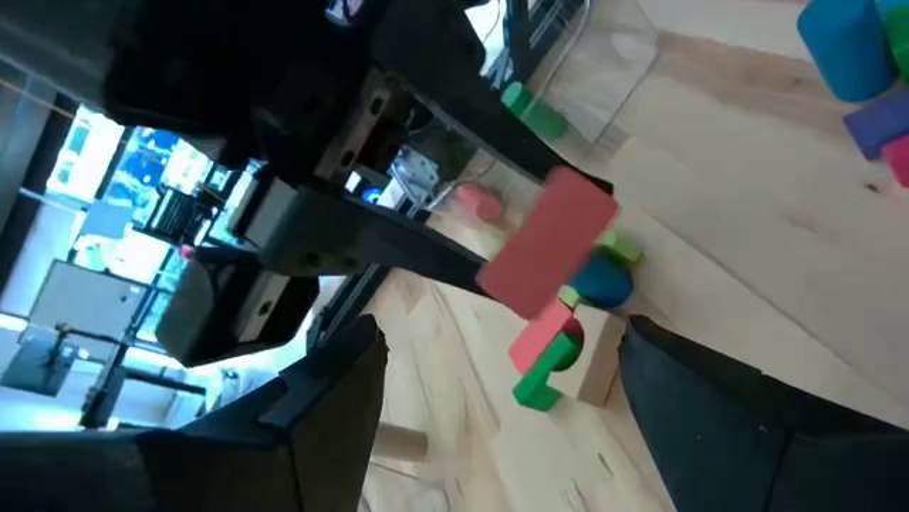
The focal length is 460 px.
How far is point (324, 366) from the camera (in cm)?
7.7
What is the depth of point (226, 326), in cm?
14.5
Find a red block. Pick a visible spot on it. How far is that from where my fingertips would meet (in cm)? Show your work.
Where the fingertips would meet: at (501, 340), depth ≈ 11.0 cm
Red block: at (537, 262), depth ≈ 9.2 cm
Ahead = object depth - fingertip depth = 9.2 - 11.0 = -1.8 cm
Right of the fingertips ≈ 0.6 cm
Down from the fingertips ≈ -1.9 cm
Distance = sqrt(ahead^2 + right^2 + down^2) = sqrt((-1.8)^2 + 0.6^2 + (-1.9)^2) = 2.7 cm
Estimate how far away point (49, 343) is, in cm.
312.8
